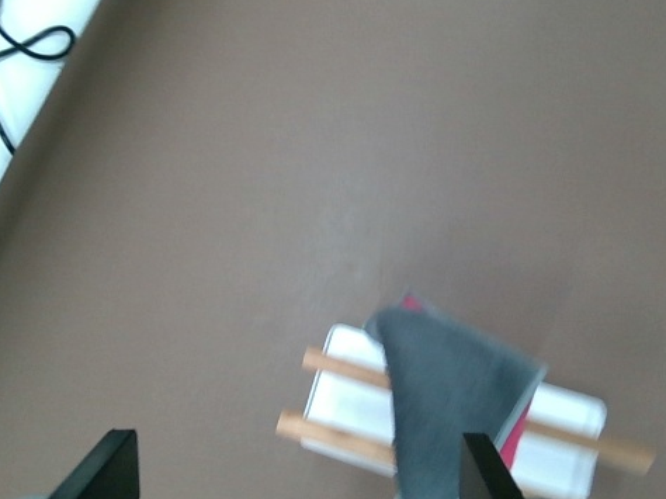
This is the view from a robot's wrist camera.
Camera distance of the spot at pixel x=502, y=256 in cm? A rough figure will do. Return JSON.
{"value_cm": 47}
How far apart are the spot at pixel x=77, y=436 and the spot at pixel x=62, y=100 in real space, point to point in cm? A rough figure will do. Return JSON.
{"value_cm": 32}
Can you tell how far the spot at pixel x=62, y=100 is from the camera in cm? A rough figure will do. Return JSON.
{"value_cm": 54}
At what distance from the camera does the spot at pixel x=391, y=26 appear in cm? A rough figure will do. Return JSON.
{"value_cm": 52}
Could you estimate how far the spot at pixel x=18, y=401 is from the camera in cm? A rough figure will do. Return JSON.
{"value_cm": 50}
